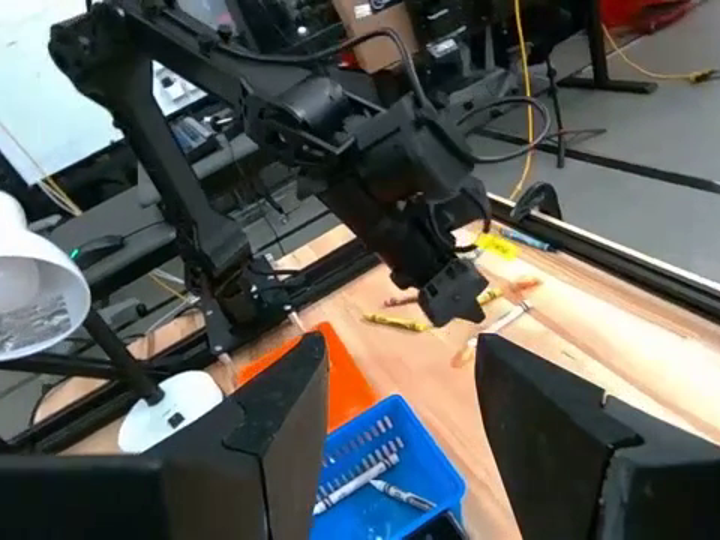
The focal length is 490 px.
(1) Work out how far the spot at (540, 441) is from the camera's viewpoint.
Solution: Around 7.5 centimetres.
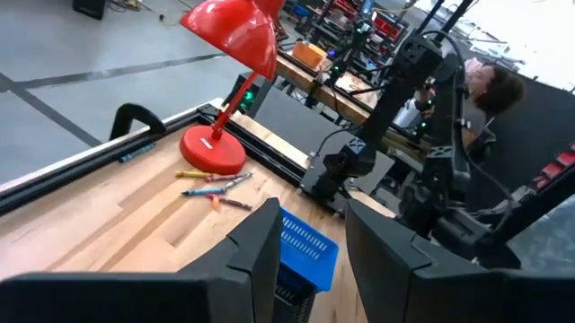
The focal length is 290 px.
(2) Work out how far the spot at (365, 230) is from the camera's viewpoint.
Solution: Around 8.4 centimetres.
